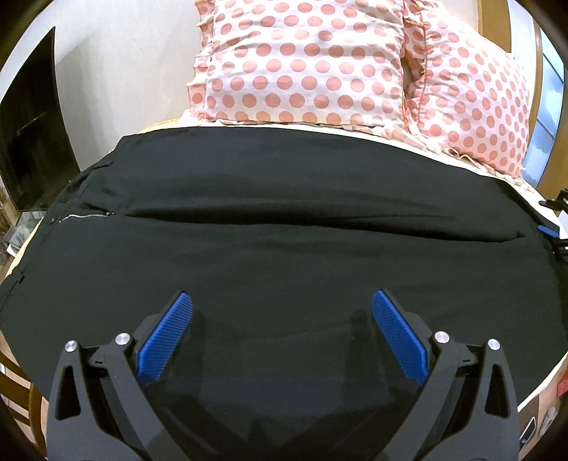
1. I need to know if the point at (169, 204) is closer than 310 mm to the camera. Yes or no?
yes
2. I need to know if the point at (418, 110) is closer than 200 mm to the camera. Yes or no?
no
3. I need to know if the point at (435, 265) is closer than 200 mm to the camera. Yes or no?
yes
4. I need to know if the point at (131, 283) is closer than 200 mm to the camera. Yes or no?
yes
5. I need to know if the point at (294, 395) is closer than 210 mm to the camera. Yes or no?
yes
